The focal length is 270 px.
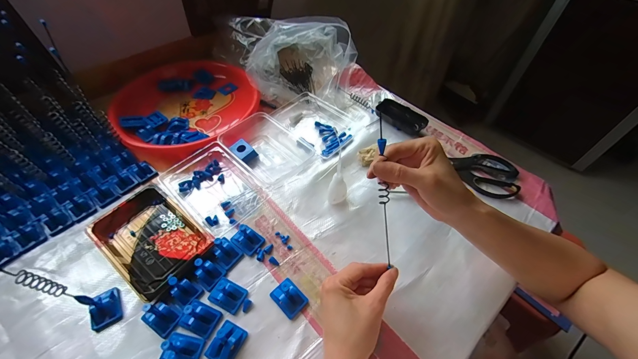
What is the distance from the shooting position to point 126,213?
0.43 meters

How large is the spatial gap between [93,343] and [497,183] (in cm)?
64.9

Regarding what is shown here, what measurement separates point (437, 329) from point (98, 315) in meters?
0.43

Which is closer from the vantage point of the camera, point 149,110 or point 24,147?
point 24,147

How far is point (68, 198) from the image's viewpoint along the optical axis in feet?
1.52

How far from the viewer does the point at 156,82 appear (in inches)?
25.59

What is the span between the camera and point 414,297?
378mm

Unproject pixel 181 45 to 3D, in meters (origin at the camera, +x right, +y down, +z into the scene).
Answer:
(-0.346, -0.338, 0.692)

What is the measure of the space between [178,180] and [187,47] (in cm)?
39.7

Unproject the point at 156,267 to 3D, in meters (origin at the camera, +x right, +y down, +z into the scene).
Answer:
(-0.234, 0.127, 0.395)

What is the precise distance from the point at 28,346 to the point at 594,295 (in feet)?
2.23

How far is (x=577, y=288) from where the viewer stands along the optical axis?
0.34m

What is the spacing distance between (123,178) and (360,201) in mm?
421

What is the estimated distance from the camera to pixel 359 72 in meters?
0.69

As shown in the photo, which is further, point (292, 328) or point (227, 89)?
point (227, 89)

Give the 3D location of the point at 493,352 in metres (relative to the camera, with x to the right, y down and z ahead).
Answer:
(0.274, 0.271, 0.430)

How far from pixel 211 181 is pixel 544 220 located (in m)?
0.58

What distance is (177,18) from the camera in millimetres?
661

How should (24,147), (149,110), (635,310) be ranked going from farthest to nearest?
1. (149,110)
2. (24,147)
3. (635,310)

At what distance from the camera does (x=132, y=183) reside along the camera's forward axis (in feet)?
1.59

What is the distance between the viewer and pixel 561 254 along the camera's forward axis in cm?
34.7

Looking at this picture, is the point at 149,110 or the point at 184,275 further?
the point at 149,110

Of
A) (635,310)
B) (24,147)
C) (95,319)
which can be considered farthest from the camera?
(24,147)
